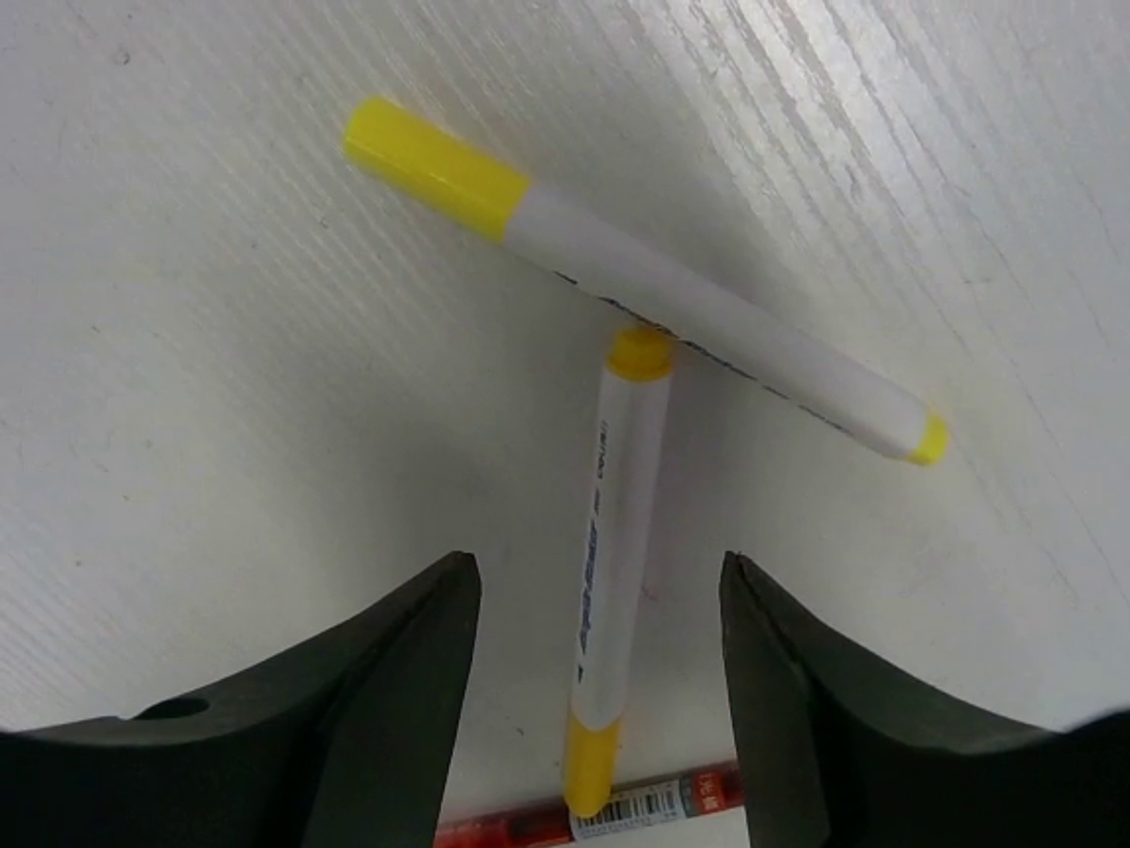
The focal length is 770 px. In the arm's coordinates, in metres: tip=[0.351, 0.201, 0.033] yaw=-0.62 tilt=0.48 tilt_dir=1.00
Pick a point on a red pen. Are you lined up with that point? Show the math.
Red pen: at (573, 815)
Spot straight below the gripper: (603, 528)
Gap right in the image ≈ -0.008 m
Gap up in the image ≈ -0.083 m
Image right, in the arm's axes = (cos(yaw), sin(yaw)) = (cos(-0.62), sin(-0.62)) = (0.814, -0.581)
Image up, in the arm's axes = (-sin(yaw), cos(yaw)) = (0.581, 0.814)
Move = gap right × image right + gap up × image up = -0.008 × (0.814, -0.581) + (-0.083) × (0.581, 0.814) = (-0.055, -0.063) m
Goal = tip + move = (0.351, 0.201) + (-0.055, -0.063) = (0.296, 0.138) m
Distance to move = √((-0.055)² + (-0.063)²) = 0.084 m
Lined up (within 0.02 m)? 0.084 ≥ 0.02, so no
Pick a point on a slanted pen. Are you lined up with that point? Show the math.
Slanted pen: at (634, 296)
Spot straight below the gripper: (603, 528)
Gap right in the image ≈ 0.006 m
Gap up in the image ≈ 0.050 m
Image right, in the arm's axes = (cos(yaw), sin(yaw)) = (cos(-0.62), sin(-0.62)) = (0.814, -0.581)
Image up, in the arm's axes = (-sin(yaw), cos(yaw)) = (0.581, 0.814)
Move = gap right × image right + gap up × image up = 0.006 × (0.814, -0.581) + 0.050 × (0.581, 0.814) = (0.034, 0.037) m
Goal = tip + move = (0.351, 0.201) + (0.034, 0.037) = (0.385, 0.238) m
Distance to move = √(0.034² + 0.037²) = 0.050 m
Lined up (within 0.02 m)? 0.050 ≥ 0.02, so no
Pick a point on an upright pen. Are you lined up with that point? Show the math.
Upright pen: at (613, 561)
Spot straight below the gripper: (603, 528)
Gap right in the image ≈ 0.001 m
Gap up in the image ≈ -0.009 m
Image right, in the arm's axes = (cos(yaw), sin(yaw)) = (cos(-0.62), sin(-0.62)) = (0.814, -0.581)
Image up, in the arm's axes = (-sin(yaw), cos(yaw)) = (0.581, 0.814)
Move = gap right × image right + gap up × image up = 0.001 × (0.814, -0.581) + (-0.009) × (0.581, 0.814) = (-0.004, -0.008) m
Goal = tip + move = (0.351, 0.201) + (-0.004, -0.008) = (0.347, 0.193) m
Distance to move = √((-0.004)² + (-0.008)²) = 0.009 m
Lined up (within 0.02 m)? 0.009 < 0.02, so yes
